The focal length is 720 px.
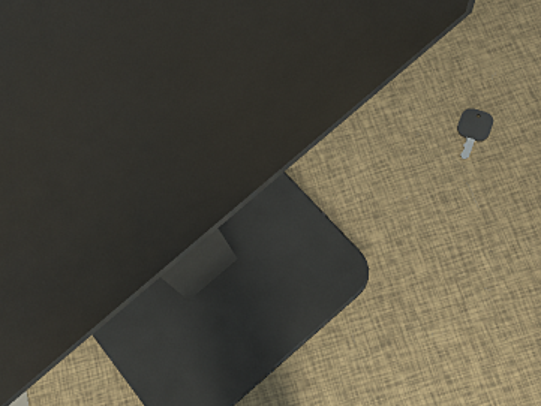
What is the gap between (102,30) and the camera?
26.0 cm

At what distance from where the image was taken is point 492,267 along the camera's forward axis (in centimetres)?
60.6

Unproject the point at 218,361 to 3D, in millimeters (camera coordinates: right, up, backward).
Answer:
(-44, -131, -596)

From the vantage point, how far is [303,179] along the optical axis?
2.126 feet

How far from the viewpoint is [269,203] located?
634 millimetres

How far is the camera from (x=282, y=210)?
630 mm

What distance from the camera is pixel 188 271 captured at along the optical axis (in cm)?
55.7

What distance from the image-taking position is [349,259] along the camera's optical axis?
61.1 cm

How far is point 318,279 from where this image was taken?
0.608 meters

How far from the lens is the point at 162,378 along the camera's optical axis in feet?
1.958
